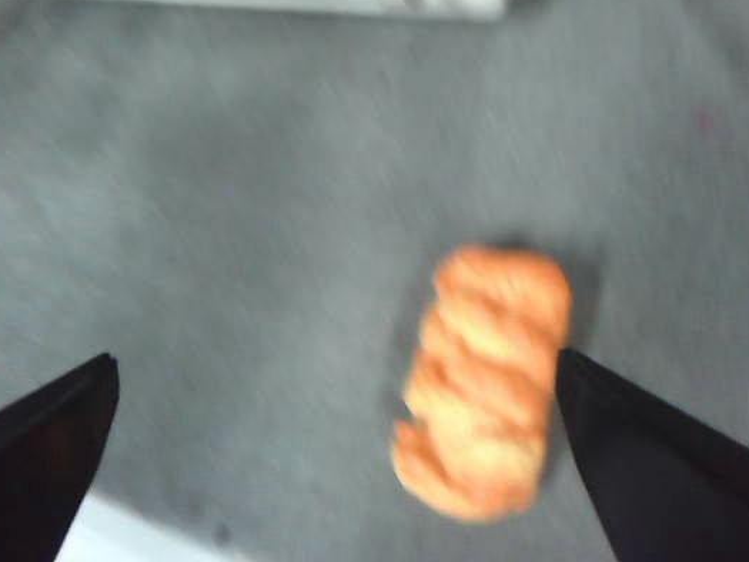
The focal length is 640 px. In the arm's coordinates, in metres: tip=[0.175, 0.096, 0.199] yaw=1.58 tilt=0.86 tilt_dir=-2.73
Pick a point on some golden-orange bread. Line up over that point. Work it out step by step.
Golden-orange bread: at (485, 381)
Spot straight below the gripper: (493, 432)
Gap right in the picture ≈ -0.002 m
Gap up in the picture ≈ 0.019 m
Picture right, in the arm's axes = (cos(yaw), sin(yaw)) = (cos(1.58), sin(1.58)) = (-0.009, 1.000)
Picture up, in the arm's axes = (-sin(yaw), cos(yaw)) = (-1.000, -0.009)
Move = gap right · picture right + gap up · picture up = -0.002 · (-0.009, 1.000) + 0.019 · (-1.000, -0.009) = (-0.019, -0.002) m
New position = tip + move = (0.175, 0.096) + (-0.019, -0.002) = (0.156, 0.094) m
Length of the move = √((-0.019)² + (-0.002)²) = 0.019 m
Lined up to begin with (within 0.02 m)? 0.019 < 0.02, so yes
